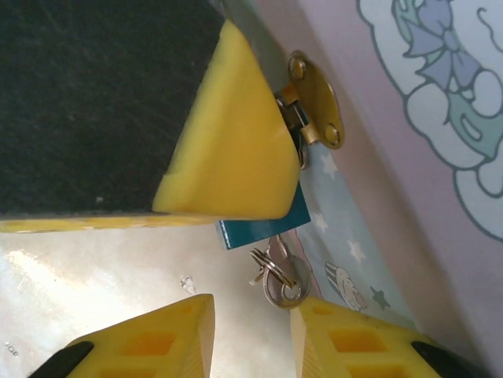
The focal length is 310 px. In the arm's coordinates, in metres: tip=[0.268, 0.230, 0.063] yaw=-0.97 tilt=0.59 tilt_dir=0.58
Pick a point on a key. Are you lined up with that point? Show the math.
Key: at (283, 290)
Where the gripper would land: (250, 281)
Offset right in the image ≈ 0.009 m
Offset up in the image ≈ 0.007 m (as if seen from straight overhead; perspective puts the point's pixel below the landing spot)
Image right, in the arm's axes = (cos(yaw), sin(yaw)) = (cos(-0.97), sin(-0.97)) = (0.565, -0.825)
Image up, in the arm's axes = (-sin(yaw), cos(yaw)) = (0.825, 0.565)
Move = offset right × image right + offset up × image up = 0.009 × (0.565, -0.825) + 0.007 × (0.825, 0.565) = (0.011, -0.003) m
Target = tip + move = (0.268, 0.230) + (0.011, -0.003) = (0.279, 0.227) m
Length of the move = √(0.011² + (-0.003)²) = 0.011 m
Lined up (within 0.02 m)? 0.011 < 0.02, so yes
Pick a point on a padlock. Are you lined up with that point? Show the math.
Padlock: at (263, 226)
Where the gripper would land: (250, 281)
Offset right in the image ≈ 0.002 m
Offset up in the image ≈ 0.024 m
Image right, in the arm's axes = (cos(yaw), sin(yaw)) = (cos(-0.97), sin(-0.97)) = (0.565, -0.825)
Image up, in the arm's axes = (-sin(yaw), cos(yaw)) = (0.825, 0.565)
Move = offset right × image right + offset up × image up = 0.002 × (0.565, -0.825) + 0.024 × (0.825, 0.565) = (0.021, 0.012) m
Target = tip + move = (0.268, 0.230) + (0.021, 0.012) = (0.289, 0.242) m
Length of the move = √(0.021² + 0.012²) = 0.024 m
Lined up (within 0.02 m)? 0.024 ≥ 0.02, so no
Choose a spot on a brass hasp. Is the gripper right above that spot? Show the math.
Brass hasp: at (314, 102)
Where the gripper would land: (250, 281)
Offset right in the image ≈ 0.013 m
Offset up in the image ≈ 0.051 m
Image right, in the arm's axes = (cos(yaw), sin(yaw)) = (cos(-0.97), sin(-0.97)) = (0.565, -0.825)
Image up, in the arm's axes = (-sin(yaw), cos(yaw)) = (0.825, 0.565)
Move = offset right × image right + offset up × image up = 0.013 × (0.565, -0.825) + 0.051 × (0.825, 0.565) = (0.049, 0.018) m
Target = tip + move = (0.268, 0.230) + (0.049, 0.018) = (0.317, 0.248) m
Length of the move = √(0.049² + 0.018²) = 0.052 m
Lined up (within 0.02 m)? 0.052 ≥ 0.02, so no
